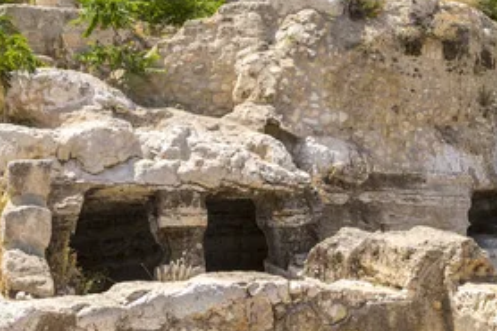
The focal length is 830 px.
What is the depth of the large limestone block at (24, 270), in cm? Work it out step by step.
Endpoints: (1, 274), (51, 274)
Actual size ≈ 26.9 cm
Size in pixels = 51 − 1 = 50 px
Depth = focal length × actual size ÷ size in pixels = 830 × 26.9 ÷ 50 = 446.5 cm
